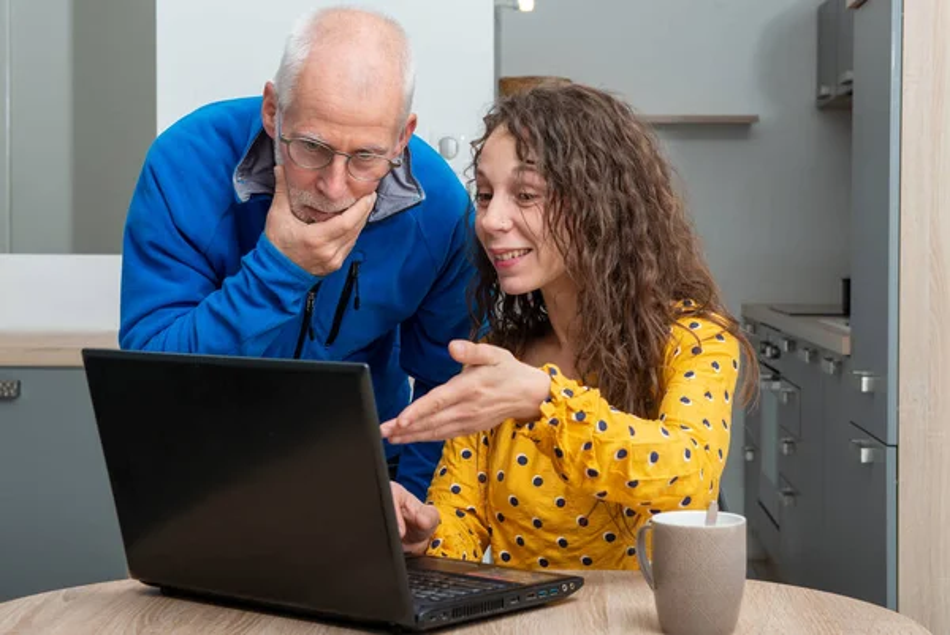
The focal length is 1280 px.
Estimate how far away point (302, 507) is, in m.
1.00
